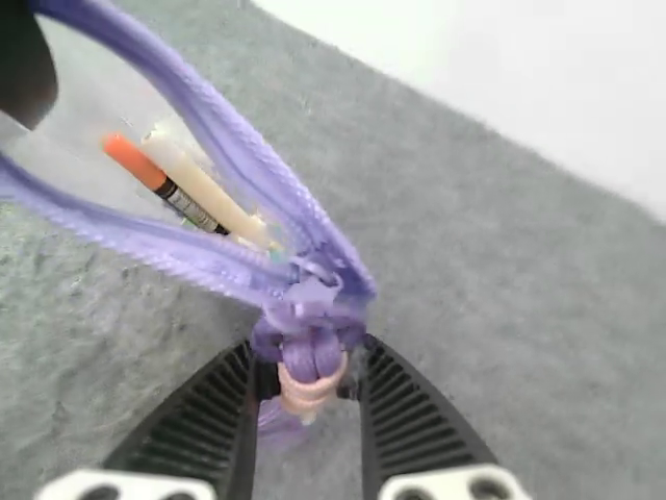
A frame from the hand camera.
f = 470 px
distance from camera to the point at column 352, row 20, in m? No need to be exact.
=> 0.45
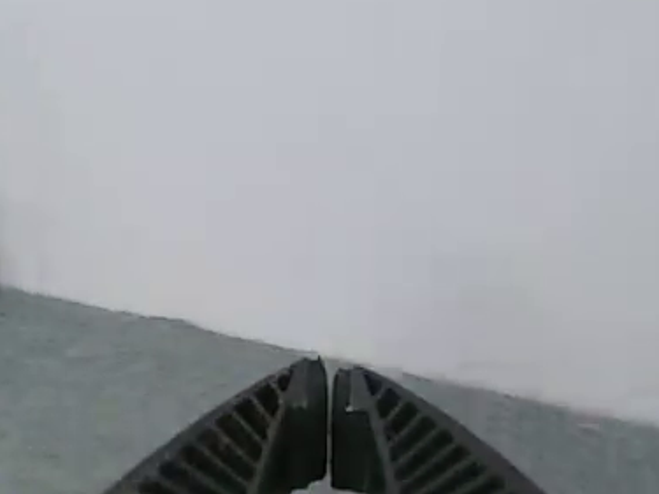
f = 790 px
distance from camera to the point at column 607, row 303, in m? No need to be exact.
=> 0.48
